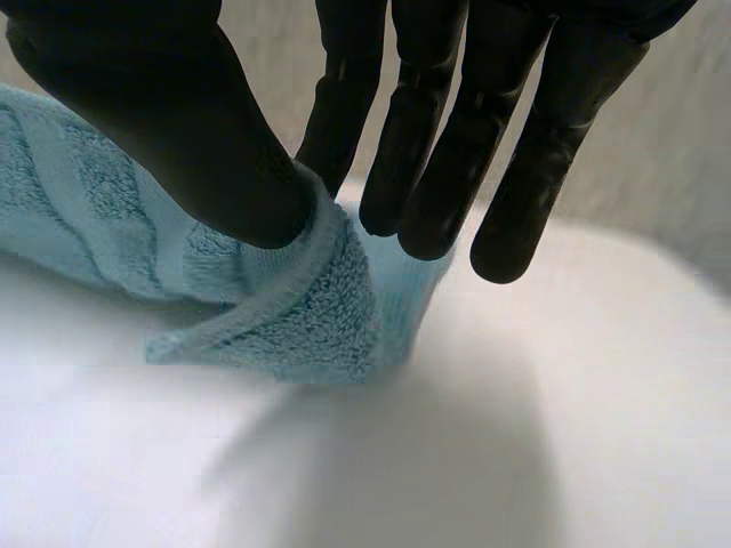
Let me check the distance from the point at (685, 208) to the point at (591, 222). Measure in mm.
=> 109 millimetres
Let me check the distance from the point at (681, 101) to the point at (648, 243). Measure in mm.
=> 172 millimetres
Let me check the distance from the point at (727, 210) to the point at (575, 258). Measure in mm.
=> 259 millimetres
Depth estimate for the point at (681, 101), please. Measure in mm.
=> 514 millimetres
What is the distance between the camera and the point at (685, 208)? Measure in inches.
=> 21.8 inches
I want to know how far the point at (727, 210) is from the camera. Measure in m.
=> 0.546 metres
